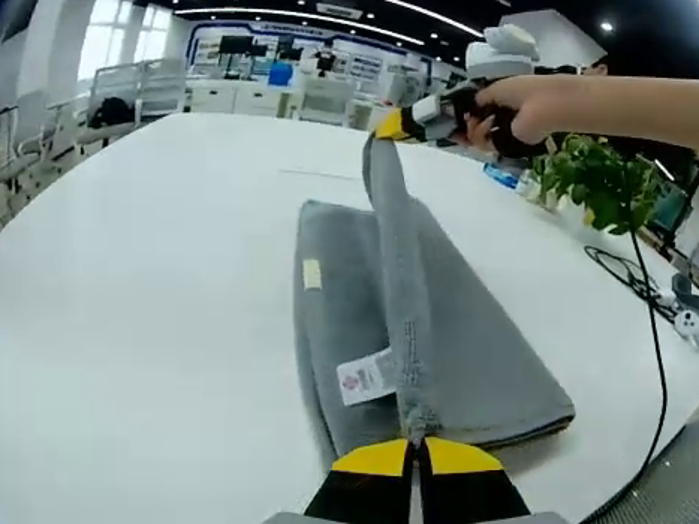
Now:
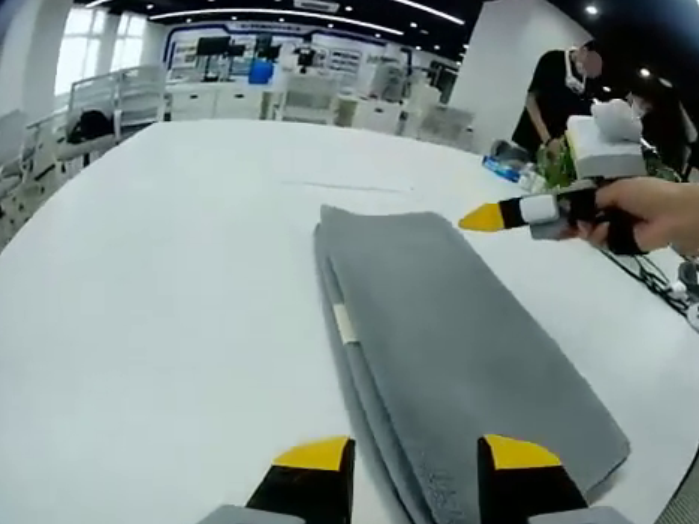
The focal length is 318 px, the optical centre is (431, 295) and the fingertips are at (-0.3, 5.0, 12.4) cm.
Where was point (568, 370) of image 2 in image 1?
[522, 348]
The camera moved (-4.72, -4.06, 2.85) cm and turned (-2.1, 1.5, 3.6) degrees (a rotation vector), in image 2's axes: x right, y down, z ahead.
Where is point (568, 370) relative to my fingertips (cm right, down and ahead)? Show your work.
Match in image 1: (522, 348)
Lens distortion: too large to triangulate
Depth by eye ≈ 25.7 cm
Right of the camera ≈ 12.1 cm
Down from the camera ≈ 6.6 cm
Offset = (right, down, depth) − fingertips = (12.1, 6.6, 25.7) − (-0.3, 5.0, 12.4) = (12.4, 1.6, 13.3) cm
Between the fingers? no
